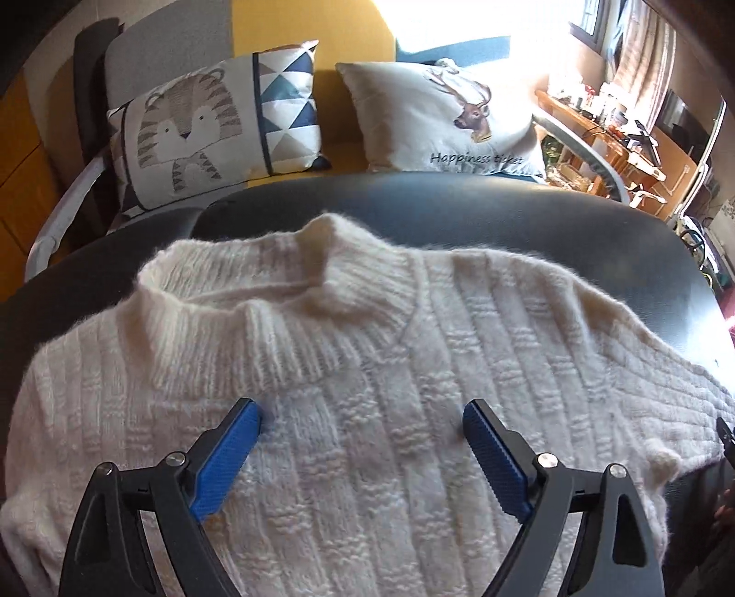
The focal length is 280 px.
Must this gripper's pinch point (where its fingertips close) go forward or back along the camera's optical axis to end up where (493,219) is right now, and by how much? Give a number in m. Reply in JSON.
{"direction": "forward", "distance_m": 0.065}

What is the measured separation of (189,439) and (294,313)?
0.08 m

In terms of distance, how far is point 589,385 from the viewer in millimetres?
109

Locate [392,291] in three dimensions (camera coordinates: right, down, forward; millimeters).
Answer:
(15, -13, 132)

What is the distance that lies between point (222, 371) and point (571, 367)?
0.559 ft

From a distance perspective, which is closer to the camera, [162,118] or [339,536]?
[339,536]

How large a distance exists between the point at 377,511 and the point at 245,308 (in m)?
0.10

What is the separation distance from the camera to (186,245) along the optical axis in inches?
5.81

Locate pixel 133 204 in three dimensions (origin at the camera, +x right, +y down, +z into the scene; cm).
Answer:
(-52.6, -26.8, 44.8)

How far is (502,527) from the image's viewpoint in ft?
0.26

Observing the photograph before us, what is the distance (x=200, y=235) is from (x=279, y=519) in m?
0.19

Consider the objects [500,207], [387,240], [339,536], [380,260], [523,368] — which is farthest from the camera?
[500,207]

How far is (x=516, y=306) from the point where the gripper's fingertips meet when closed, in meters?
0.09

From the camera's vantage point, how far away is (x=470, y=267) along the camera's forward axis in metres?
0.14

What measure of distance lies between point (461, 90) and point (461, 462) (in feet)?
2.25

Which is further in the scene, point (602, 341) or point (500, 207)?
point (500, 207)

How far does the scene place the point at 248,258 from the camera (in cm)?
14.6

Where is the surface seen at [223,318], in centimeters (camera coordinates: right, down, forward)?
(-6.7, -0.1, 12.5)

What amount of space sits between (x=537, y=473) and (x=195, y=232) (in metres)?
0.24

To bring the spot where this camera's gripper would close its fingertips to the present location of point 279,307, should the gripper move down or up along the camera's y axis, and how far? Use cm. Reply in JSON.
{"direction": "up", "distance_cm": 4.1}

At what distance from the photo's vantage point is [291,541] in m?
0.08

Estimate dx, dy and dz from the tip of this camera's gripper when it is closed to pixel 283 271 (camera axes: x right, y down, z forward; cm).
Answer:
(-4.0, -6.0, 1.1)

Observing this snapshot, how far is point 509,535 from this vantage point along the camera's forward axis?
0.253 feet

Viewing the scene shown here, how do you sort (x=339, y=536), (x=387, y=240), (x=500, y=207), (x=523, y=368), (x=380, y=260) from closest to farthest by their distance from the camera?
(x=339, y=536)
(x=523, y=368)
(x=380, y=260)
(x=387, y=240)
(x=500, y=207)

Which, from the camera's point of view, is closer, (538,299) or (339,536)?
(339,536)

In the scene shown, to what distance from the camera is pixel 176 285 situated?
13.6cm

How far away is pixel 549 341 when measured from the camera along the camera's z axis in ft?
0.40
